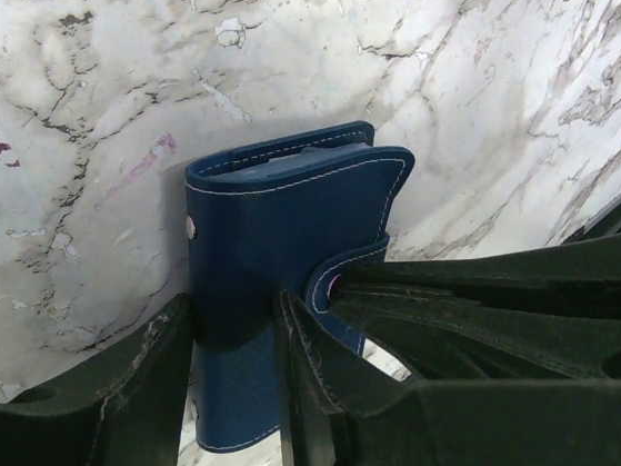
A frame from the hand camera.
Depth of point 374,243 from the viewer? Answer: Approx. 6.6 in
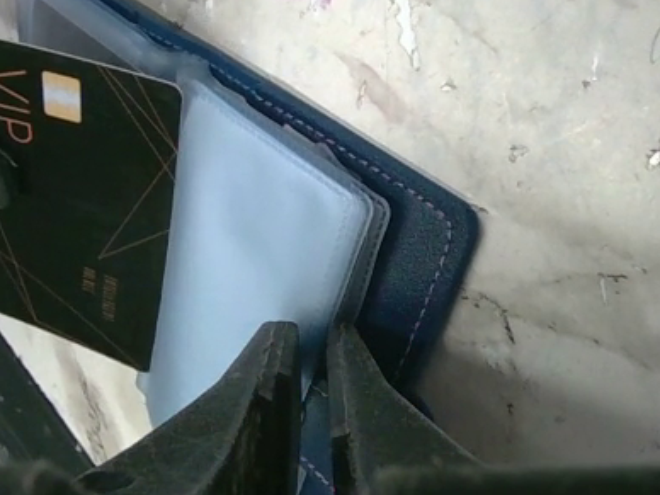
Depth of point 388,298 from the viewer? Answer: Approx. 5.6 in
